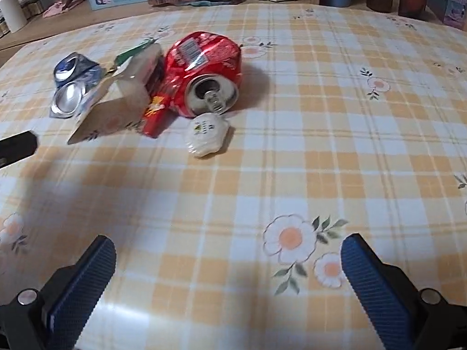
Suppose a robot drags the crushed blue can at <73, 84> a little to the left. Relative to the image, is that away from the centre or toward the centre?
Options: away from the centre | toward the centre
away from the centre

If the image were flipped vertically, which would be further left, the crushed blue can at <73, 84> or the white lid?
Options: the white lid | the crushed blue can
the crushed blue can

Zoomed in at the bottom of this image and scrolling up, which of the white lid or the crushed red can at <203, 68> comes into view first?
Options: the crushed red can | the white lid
the white lid

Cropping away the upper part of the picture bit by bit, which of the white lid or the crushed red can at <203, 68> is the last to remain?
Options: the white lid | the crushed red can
the white lid

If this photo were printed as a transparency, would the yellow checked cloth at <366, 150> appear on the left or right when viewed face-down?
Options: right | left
left

